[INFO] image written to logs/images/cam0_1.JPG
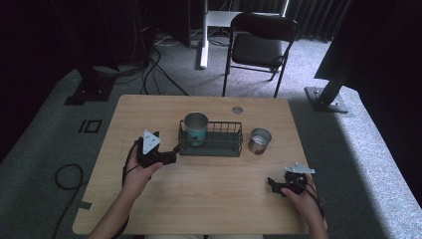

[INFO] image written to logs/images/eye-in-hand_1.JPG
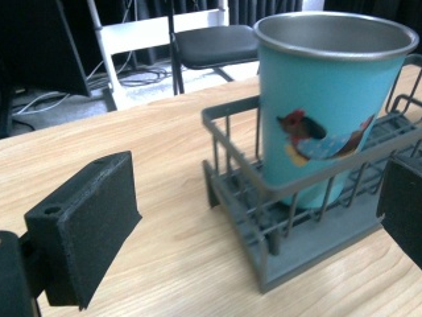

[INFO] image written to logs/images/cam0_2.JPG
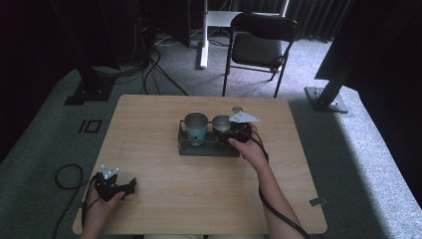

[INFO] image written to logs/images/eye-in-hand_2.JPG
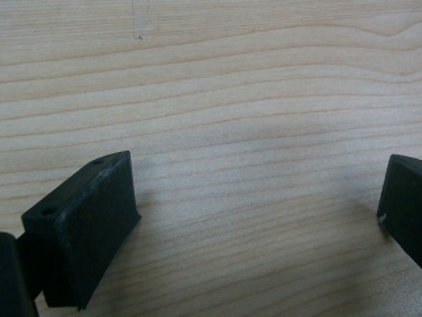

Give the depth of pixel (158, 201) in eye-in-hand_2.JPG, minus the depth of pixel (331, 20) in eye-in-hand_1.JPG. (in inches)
-3.1 in.
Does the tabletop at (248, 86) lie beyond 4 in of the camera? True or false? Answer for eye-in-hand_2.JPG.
True.
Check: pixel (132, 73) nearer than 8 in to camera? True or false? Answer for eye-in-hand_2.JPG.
True.
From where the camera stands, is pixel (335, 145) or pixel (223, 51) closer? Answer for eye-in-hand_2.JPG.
Pixel (335, 145).
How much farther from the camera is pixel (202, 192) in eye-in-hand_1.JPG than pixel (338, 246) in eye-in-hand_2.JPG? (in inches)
7.5 in.
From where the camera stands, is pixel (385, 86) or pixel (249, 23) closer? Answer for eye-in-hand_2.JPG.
Pixel (385, 86).
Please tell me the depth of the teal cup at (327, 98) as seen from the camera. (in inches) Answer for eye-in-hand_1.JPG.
5.4 in.
